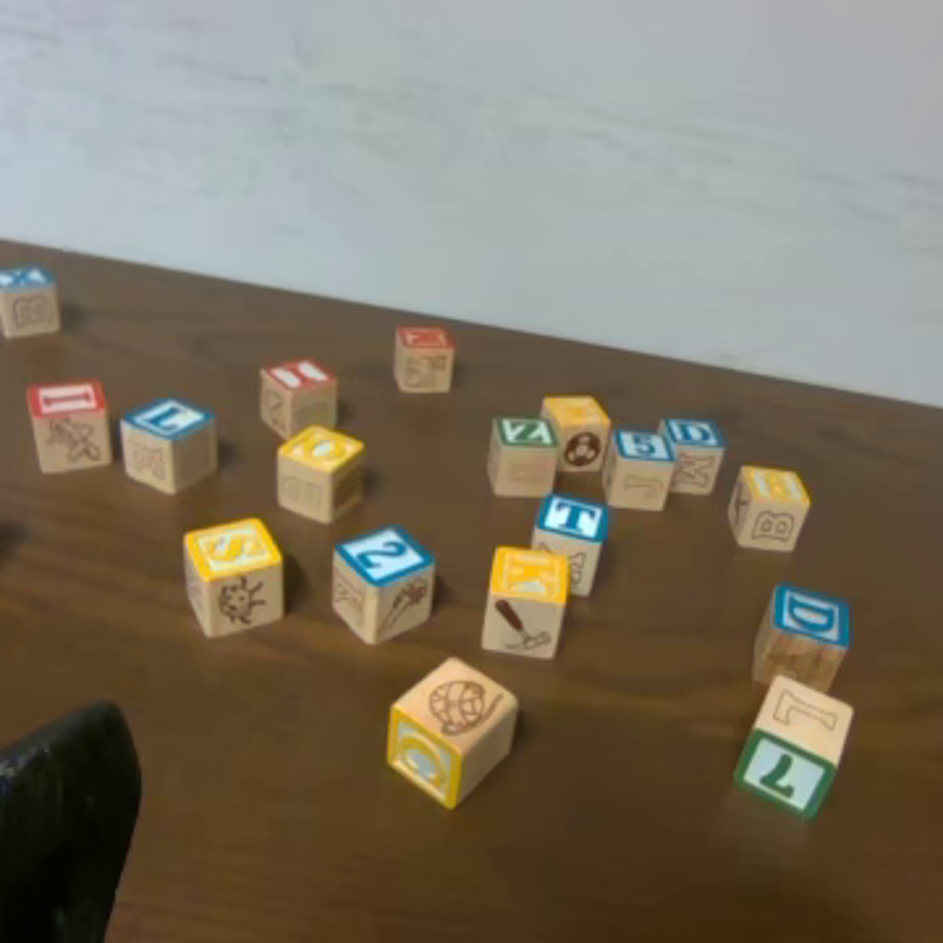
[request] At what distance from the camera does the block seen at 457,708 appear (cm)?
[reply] 27 cm
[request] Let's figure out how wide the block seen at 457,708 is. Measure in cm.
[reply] 4 cm
